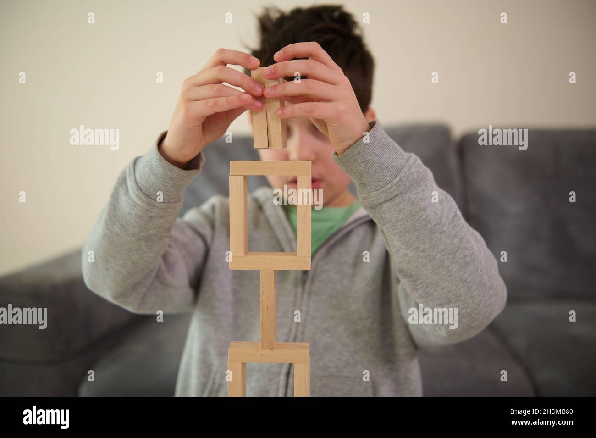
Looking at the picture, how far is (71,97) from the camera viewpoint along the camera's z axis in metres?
1.43

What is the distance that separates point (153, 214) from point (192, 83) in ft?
0.54

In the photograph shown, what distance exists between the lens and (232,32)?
46.8 inches

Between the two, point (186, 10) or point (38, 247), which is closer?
point (186, 10)

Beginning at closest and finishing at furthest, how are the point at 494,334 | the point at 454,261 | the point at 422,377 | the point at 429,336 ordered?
the point at 454,261, the point at 429,336, the point at 422,377, the point at 494,334

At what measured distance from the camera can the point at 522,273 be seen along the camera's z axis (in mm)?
1398

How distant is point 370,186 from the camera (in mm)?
496

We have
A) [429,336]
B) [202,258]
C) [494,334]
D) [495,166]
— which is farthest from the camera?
[495,166]

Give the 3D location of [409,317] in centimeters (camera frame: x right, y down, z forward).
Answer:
(17, 15, 68)

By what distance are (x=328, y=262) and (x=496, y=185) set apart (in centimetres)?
89

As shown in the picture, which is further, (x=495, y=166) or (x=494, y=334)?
(x=495, y=166)

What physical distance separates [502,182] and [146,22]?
1.17 m

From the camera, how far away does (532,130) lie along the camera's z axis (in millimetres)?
1462

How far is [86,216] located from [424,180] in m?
1.36

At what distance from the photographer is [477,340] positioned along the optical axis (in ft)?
3.79

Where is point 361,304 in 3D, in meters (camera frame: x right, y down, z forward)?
(0.11, 0.14, 0.75)

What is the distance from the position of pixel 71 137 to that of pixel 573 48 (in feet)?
5.56

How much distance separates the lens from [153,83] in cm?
124

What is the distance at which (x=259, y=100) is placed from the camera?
485 mm

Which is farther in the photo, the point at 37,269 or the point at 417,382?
the point at 37,269

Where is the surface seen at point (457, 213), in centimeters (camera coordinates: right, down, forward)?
(19, -1, 53)

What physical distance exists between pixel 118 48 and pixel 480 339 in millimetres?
1283

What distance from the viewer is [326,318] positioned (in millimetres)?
759
